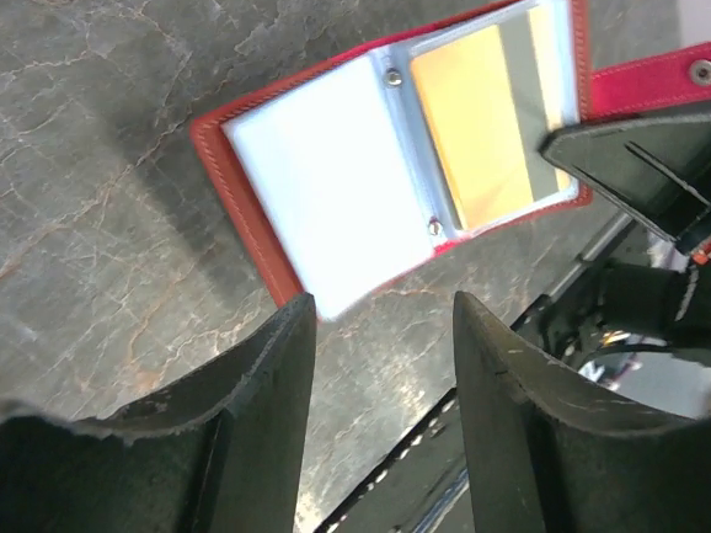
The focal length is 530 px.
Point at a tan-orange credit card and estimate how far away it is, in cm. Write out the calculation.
Location: (491, 92)
Endpoints: (434, 140), (566, 97)
Apparent span = sqrt((566 - 434)**2 + (140 - 97)**2) = 139 px
Physical span ~ 5.7 cm
Depth = focal length * physical span / apparent span = 530 * 5.7 / 139 = 21.7 cm
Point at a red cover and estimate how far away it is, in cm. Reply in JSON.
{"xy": [643, 84], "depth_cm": 21.2}
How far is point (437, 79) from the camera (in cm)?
19.9
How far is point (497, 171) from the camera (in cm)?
22.7
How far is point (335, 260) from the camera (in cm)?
22.1
